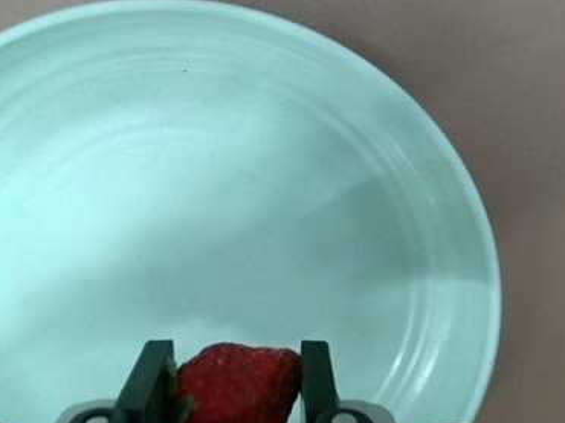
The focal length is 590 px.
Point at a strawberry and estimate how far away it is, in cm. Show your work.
Location: (234, 388)
Edges: (175, 406), (286, 418)
Size in pixels = √((286 − 175)² + (418 − 406)²) = 112 px
True size ≈ 2.6 cm
Depth = focal length × true size ÷ size in pixels = 590 × 2.6 ÷ 112 = 13.7 cm
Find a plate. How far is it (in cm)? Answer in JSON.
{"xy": [122, 174], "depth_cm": 18.6}
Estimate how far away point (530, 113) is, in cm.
19.2
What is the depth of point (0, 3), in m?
0.18
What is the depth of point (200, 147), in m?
0.18
